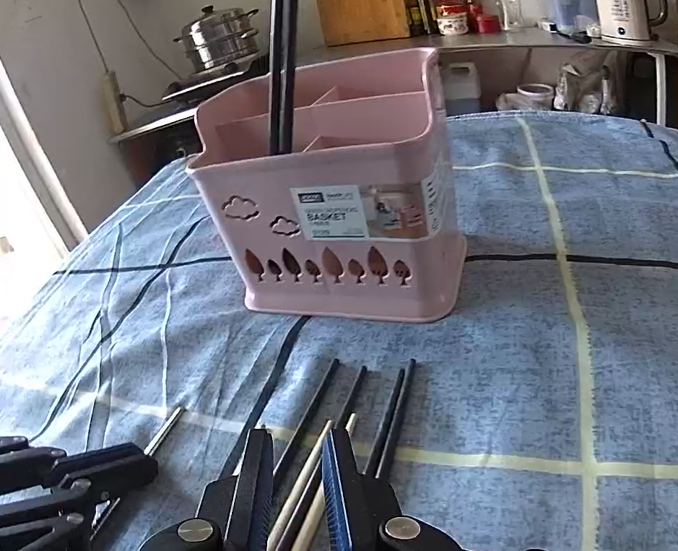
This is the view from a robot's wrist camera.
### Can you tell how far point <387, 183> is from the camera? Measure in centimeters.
21 cm

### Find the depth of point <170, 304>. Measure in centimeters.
33 cm

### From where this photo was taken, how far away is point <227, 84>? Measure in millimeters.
1237 mm

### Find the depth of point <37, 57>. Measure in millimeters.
1055 mm

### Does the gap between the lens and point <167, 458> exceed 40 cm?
no

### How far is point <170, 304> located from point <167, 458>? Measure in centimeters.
15 cm

